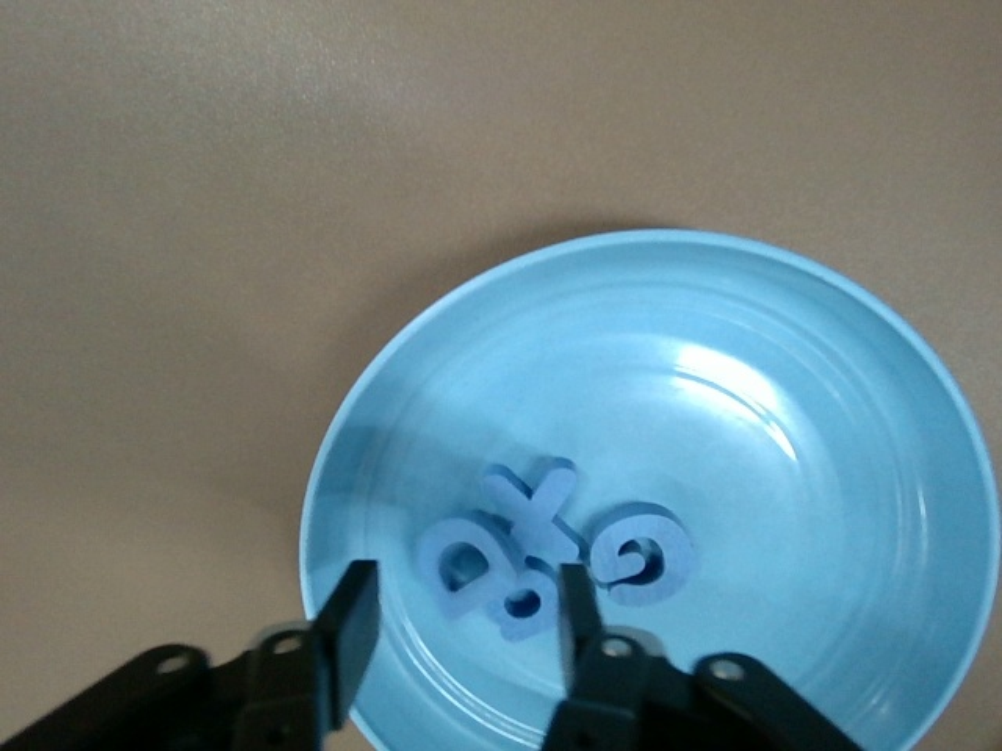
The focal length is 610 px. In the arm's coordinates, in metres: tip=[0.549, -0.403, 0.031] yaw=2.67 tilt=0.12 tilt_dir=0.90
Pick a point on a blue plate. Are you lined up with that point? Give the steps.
Blue plate: pixel (717, 382)
Where the gripper would land: (476, 555)
Error right in the image: about 0.074 m
Error up in the image: about 0.056 m
Image right, in the arm's axes = (cos(yaw), sin(yaw)) = (cos(2.67), sin(2.67)) = (-0.891, 0.454)
Image up, in the arm's axes = (-sin(yaw), cos(yaw)) = (-0.454, -0.891)
Move = error right * image right + error up * image up = 0.074 * (-0.891, 0.454) + 0.056 * (-0.454, -0.891) = (-0.091, -0.016) m
Goal = tip + move = (0.549, -0.403) + (-0.091, -0.016) = (0.458, -0.419) m
Length of the move = sqrt((-0.091)^2 + (-0.016)^2) = 0.092 m
Lined up (within 0.02 m)? 0.092 >= 0.02, so no
